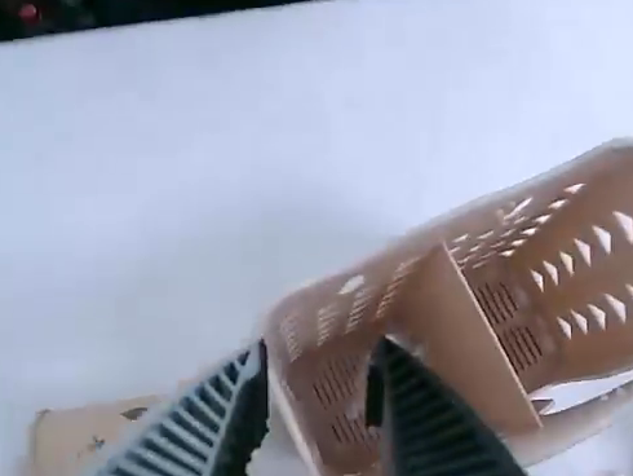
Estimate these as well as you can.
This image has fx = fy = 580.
The distance between the lens and the surface at (562, 471) is 30.1 cm.
The distance from the camera to the surface at (622, 366) is 26.6 cm.
The picture puts the surface at (228, 304) at a depth of 32.8 cm.
The camera is separated from the surface at (366, 223) by 34.0 cm.
